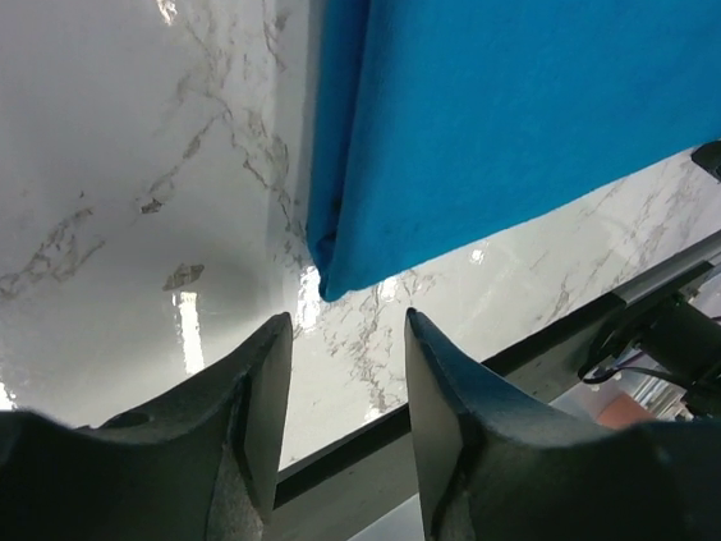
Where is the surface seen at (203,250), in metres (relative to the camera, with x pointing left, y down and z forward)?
(0.040, -0.005, 0.126)

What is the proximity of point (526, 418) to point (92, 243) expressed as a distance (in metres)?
0.093

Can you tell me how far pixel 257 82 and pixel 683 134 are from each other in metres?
0.231

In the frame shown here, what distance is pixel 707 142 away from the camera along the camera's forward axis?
0.276 metres

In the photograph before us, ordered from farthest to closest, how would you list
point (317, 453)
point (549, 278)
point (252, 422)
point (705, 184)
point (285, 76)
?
point (705, 184), point (549, 278), point (317, 453), point (285, 76), point (252, 422)

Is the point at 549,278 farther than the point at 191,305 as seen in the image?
Yes

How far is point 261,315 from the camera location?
0.512 ft

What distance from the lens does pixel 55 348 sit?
0.387ft

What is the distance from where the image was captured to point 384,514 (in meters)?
0.381

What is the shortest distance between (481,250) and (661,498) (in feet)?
0.612

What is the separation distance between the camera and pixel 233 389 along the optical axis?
8.9 cm

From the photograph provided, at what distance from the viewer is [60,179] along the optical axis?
94 mm

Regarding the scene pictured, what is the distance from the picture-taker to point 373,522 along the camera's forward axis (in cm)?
38.0

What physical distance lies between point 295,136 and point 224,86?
23 mm

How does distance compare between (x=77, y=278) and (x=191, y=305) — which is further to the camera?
(x=191, y=305)

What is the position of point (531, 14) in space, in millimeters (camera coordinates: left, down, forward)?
(-44, -66, 128)

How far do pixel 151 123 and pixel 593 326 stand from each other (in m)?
0.399

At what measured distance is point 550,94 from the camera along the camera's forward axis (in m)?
0.156

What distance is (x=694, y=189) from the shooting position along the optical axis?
0.348 meters

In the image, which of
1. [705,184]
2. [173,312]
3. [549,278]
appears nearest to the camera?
[173,312]

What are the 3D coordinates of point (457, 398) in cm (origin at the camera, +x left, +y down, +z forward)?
(-1.7, 2.2, 8.7)

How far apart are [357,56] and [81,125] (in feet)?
0.197
